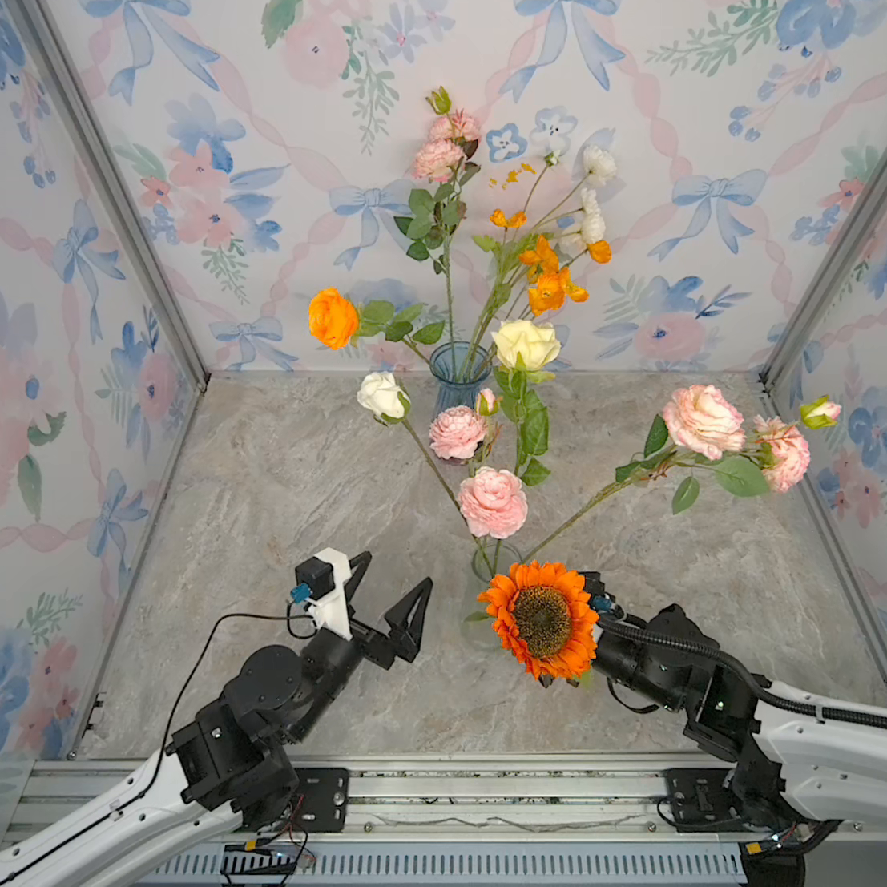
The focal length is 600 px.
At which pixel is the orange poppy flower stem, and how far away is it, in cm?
(550, 284), 83.4 cm
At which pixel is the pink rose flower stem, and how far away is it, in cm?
(432, 211), 88.0 cm
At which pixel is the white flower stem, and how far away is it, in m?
(578, 212), 0.885 m
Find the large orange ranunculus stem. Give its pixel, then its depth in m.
(335, 319), 0.719 m
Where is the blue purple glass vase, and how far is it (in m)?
(458, 368), 0.992 m
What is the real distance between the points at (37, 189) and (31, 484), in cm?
38.9
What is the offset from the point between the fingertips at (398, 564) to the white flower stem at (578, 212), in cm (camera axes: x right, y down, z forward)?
25.0, -48.1, 18.6
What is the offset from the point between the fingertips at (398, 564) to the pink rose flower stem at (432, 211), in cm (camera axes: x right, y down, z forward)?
3.3, -48.1, 18.1
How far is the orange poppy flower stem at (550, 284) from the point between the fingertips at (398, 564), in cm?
43.5
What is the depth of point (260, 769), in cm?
56.7
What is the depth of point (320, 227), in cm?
101.8
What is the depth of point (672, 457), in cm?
60.9
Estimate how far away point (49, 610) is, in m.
0.806
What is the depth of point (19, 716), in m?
0.752
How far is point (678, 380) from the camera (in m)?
1.235
